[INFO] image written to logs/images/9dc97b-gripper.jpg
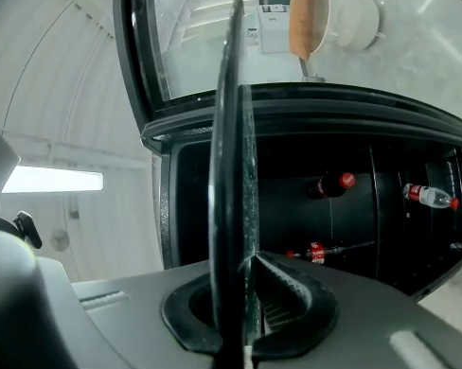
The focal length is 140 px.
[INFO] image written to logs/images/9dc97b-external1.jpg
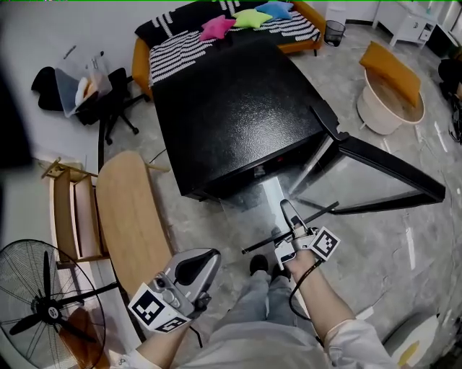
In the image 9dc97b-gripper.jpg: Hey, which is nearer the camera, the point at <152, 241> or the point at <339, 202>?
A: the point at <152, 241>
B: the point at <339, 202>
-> B: the point at <339, 202>
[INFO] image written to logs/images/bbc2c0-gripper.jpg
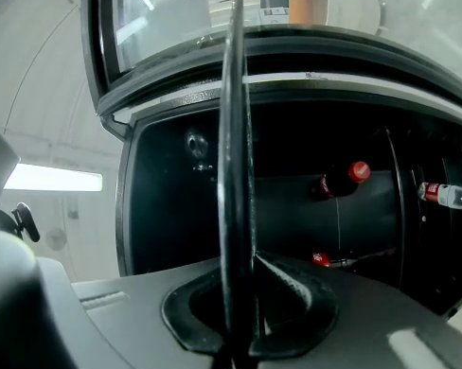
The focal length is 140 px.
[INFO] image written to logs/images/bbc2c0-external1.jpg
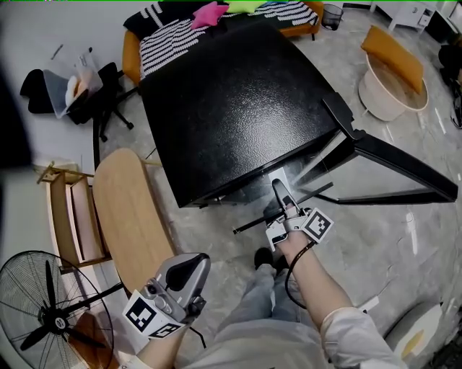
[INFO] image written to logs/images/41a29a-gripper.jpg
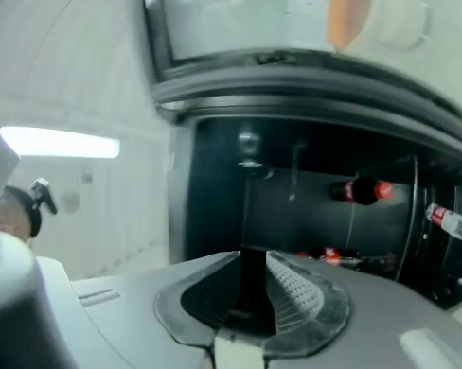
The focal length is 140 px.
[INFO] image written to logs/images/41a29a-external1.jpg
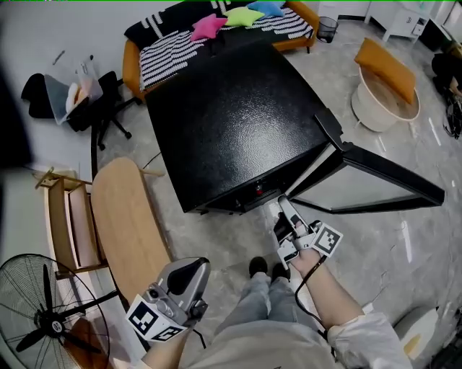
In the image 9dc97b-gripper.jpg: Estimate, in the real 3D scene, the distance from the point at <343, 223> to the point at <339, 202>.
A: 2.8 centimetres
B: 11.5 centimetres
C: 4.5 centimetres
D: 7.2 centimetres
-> D: 7.2 centimetres
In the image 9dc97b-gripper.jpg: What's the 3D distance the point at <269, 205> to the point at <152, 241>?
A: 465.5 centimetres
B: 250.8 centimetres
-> B: 250.8 centimetres
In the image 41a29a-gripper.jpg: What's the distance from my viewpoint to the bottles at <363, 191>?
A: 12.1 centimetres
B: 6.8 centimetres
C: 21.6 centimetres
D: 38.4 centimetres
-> C: 21.6 centimetres
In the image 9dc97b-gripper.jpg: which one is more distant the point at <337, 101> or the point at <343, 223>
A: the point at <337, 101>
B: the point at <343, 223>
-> B: the point at <343, 223>
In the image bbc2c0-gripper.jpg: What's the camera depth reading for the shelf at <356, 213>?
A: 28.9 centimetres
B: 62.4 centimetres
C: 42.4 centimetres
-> A: 28.9 centimetres
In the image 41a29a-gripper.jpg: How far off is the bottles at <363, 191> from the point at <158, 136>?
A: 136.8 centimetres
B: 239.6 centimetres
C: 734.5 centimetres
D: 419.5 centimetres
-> B: 239.6 centimetres
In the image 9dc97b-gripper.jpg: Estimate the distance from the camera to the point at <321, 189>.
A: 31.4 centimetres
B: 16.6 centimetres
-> A: 31.4 centimetres
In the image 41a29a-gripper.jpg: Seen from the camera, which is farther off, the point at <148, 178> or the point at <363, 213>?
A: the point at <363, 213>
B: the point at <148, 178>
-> B: the point at <148, 178>
